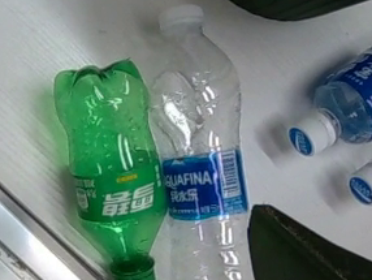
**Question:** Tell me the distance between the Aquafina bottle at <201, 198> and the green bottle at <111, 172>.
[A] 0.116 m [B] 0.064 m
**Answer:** [B]

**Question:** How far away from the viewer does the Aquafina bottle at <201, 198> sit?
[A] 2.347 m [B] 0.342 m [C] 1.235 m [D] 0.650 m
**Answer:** [B]

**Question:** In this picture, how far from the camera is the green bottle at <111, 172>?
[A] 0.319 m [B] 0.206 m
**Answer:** [A]

